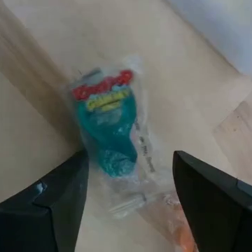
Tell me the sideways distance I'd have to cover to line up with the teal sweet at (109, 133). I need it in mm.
13mm left.
